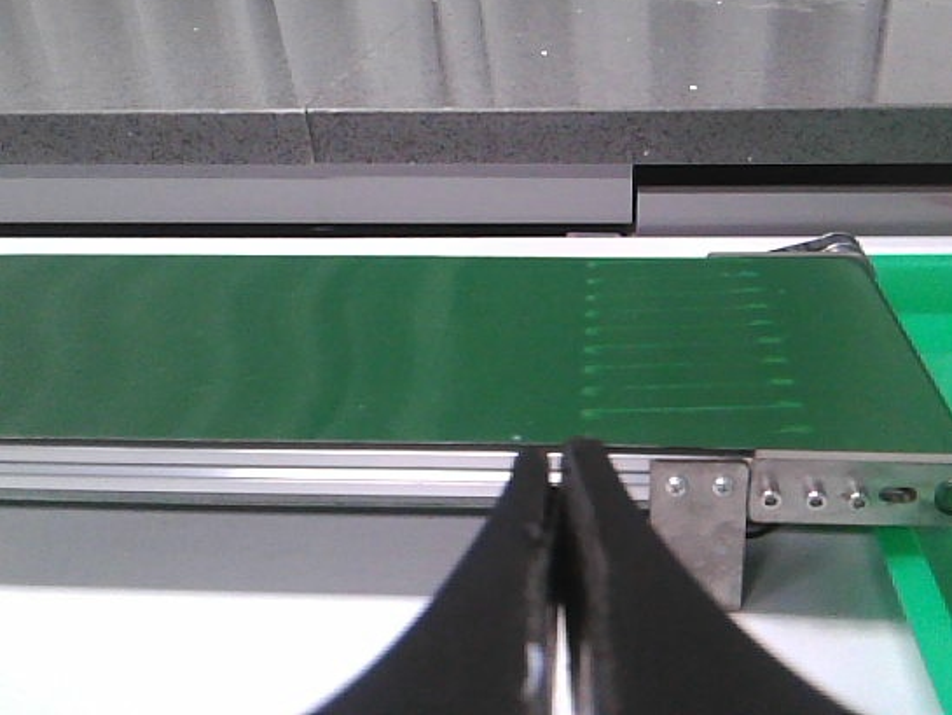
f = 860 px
how far in front of the tool tip is the metal bracket, along the approach
Tell me briefly.
154 mm forward.

left or right for the metal bracket
Tell me briefly.
Right, judging by the image.

